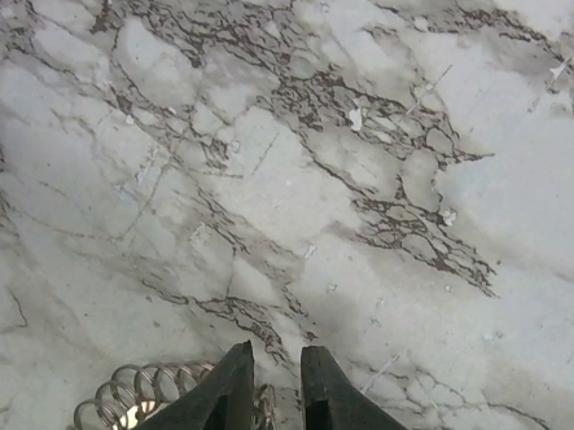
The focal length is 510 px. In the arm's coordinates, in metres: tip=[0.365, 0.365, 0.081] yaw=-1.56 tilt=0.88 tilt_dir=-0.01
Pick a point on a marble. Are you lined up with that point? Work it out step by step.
Marble: pixel (441, 179)
Where the gripper would land if lowered straight down: (277, 335)
Error right in the picture ≈ 0.068 m
Error up in the picture ≈ 0.064 m
Picture right, in the arm's axes = (cos(yaw), sin(yaw)) = (cos(-1.56), sin(-1.56)) = (0.011, -1.000)
Picture up, in the arm's axes = (-sin(yaw), cos(yaw)) = (1.000, 0.011)
Move = error right × picture right + error up × picture up = 0.068 × (0.011, -1.000) + 0.064 × (1.000, 0.011) = (0.065, -0.067) m
New position = tip + move = (0.365, 0.365) + (0.065, -0.067) = (0.430, 0.298) m
Distance to move = √(0.065² + (-0.067)²) = 0.093 m
Lined up (within 0.02 m)? 0.093 ≥ 0.02, so no
